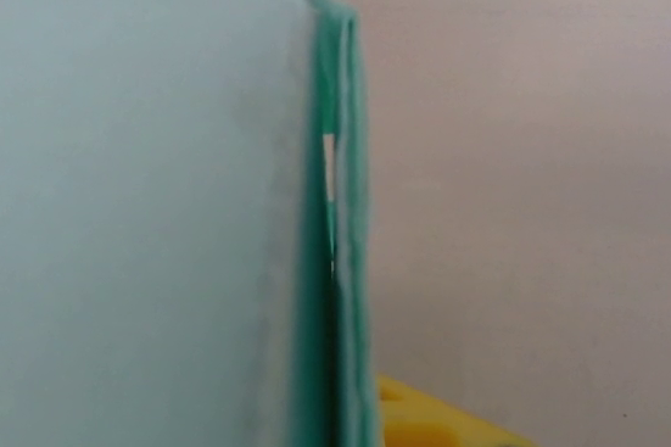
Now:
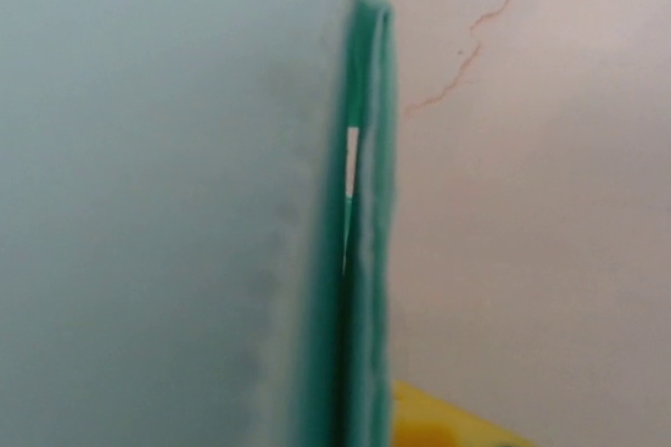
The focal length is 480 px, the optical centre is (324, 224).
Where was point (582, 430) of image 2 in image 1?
[447, 211]
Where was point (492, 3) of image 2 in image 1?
out of view
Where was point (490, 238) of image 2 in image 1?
[372, 50]
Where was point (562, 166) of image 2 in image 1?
out of view
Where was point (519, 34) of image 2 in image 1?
out of view
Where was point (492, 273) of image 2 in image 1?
[372, 80]
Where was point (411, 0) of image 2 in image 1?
out of view
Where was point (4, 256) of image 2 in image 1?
out of view
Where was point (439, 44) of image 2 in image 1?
out of view
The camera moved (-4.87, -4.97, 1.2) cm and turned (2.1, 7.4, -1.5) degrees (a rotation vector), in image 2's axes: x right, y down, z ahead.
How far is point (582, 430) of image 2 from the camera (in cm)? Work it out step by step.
Match in image 1: (447, 211)
Lens distortion: small
Without the rotation = (447, 211) rotated by (-2.1, -7.4, 1.5) degrees = (383, 231)
Disparity in x = 383 − 582 = -199 px
Pixels from centre = 383 − 324 = 59 px
Depth = (focal length × move right − pixels from centre × move ahead) / disparity = (480 × (-4.87) − 59 × 1.2) / (-199) = (-2337.6 − 70.8) / (-199) = -2408.4 / (-199) = 12.1 cm
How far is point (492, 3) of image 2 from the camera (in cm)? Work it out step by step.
Match in image 1: out of view, so can't triangulate
Depth ≈ 15.1 cm
